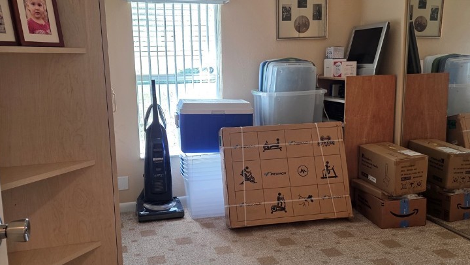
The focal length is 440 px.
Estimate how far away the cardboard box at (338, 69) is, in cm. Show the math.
Edge pixels: (323, 68), (356, 68)
Real size ≈ 28.3 cm
Size in pixels = 356 - 323 = 33 px
Distance from the camera = focal length * real size / size in pixels = 440 * 28.3 / 33 = 377.3 cm
